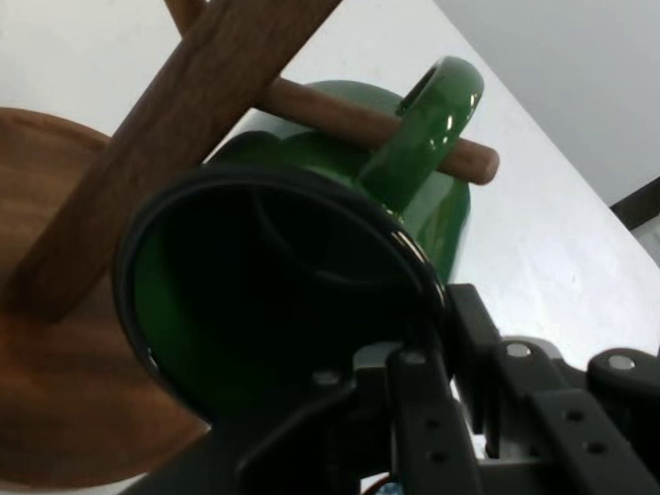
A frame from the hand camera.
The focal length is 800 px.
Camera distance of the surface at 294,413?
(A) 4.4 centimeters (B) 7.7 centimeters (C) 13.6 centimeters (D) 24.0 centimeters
(C)
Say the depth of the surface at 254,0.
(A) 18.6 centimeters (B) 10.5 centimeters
(A)
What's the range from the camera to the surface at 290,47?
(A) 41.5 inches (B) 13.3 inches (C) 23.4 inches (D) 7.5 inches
(D)
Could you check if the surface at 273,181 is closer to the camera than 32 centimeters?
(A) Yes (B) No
(A)
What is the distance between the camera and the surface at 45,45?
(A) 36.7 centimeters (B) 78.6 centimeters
(A)
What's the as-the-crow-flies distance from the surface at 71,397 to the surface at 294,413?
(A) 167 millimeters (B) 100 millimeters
(A)
